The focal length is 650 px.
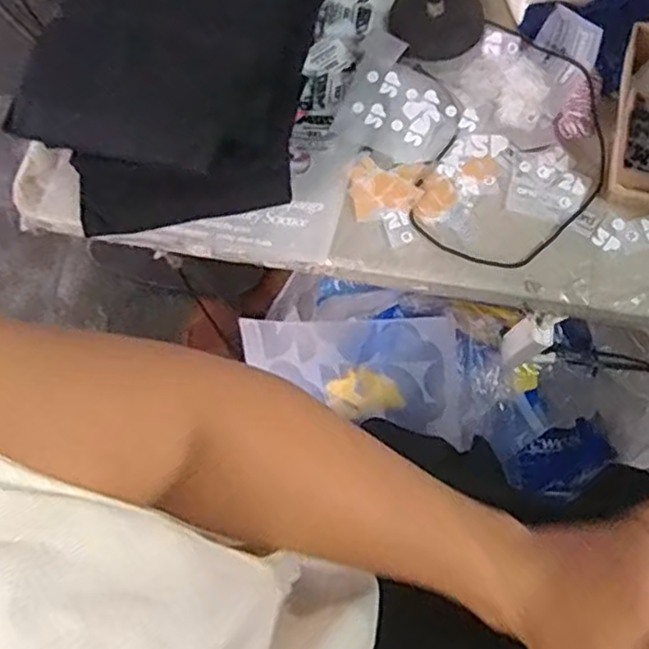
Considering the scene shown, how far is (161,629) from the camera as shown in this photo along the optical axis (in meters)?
0.227

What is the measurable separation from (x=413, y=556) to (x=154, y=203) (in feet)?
1.456

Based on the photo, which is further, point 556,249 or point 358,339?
point 358,339

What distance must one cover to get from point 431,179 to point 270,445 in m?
0.392

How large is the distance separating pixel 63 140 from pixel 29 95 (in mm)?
49

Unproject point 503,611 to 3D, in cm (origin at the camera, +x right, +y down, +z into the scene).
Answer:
(9.8, 15.1, 36.1)

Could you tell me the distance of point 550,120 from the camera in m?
0.633

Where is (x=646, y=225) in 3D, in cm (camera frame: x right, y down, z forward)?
(32.2, -9.8, 59.4)

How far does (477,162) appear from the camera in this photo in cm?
65.2

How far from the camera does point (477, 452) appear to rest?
0.530 meters

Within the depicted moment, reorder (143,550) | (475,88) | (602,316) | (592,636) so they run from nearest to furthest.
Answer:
(143,550) < (592,636) < (602,316) < (475,88)

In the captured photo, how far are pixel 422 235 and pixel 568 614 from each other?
38.3 cm

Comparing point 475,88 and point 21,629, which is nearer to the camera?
point 21,629

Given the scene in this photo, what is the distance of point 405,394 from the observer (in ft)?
2.863

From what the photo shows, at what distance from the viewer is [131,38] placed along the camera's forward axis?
2.050 feet

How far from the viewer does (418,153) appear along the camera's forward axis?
66.6 centimetres

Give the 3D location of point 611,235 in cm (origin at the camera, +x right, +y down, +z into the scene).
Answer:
(28.6, -8.8, 60.0)

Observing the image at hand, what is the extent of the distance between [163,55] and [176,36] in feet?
0.071

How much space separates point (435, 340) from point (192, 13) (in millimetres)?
467

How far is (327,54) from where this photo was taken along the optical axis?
2.352ft

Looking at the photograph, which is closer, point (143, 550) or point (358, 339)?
point (143, 550)

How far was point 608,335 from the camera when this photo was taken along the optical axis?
84.5 cm

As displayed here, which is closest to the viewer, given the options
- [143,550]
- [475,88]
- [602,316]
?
[143,550]
